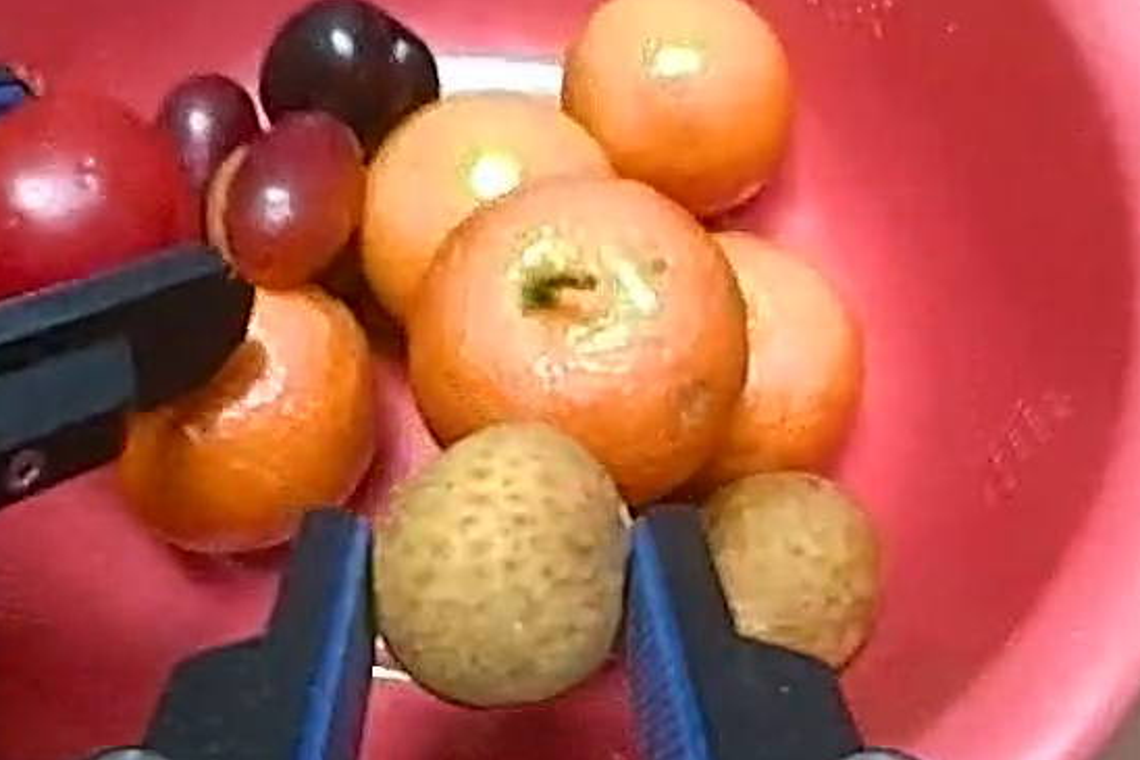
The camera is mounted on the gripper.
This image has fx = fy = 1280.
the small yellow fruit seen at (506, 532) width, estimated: 23 mm.
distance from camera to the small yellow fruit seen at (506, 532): 112 mm.
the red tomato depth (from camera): 143 mm.
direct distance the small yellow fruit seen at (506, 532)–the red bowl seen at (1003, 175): 93 mm.
